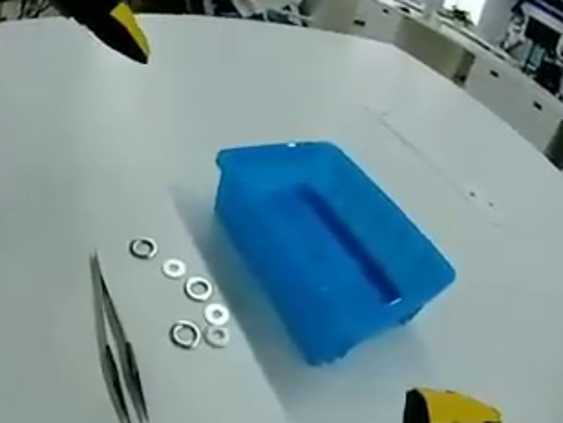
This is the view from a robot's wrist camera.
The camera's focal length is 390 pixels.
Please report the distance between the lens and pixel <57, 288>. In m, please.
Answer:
Estimated at 0.212 m.
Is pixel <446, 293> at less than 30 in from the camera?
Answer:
Yes
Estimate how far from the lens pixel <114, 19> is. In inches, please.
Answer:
Approximately 9.0 in.
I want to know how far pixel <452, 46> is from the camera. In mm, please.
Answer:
It's about 2938 mm away.
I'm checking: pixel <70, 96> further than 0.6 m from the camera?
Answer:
No
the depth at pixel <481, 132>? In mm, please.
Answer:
The camera is 758 mm from pixel <481, 132>.
